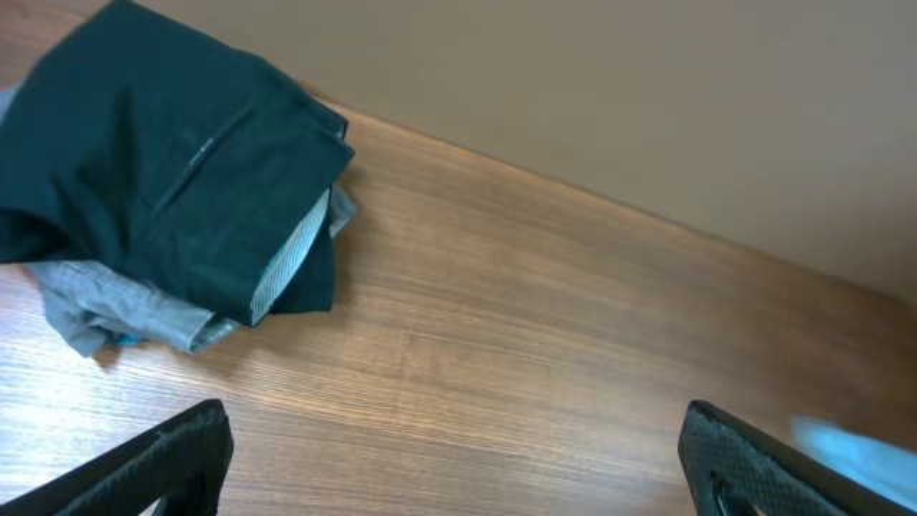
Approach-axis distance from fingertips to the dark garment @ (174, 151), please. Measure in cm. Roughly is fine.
Still 30 centimeters.
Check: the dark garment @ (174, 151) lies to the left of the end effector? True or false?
True.
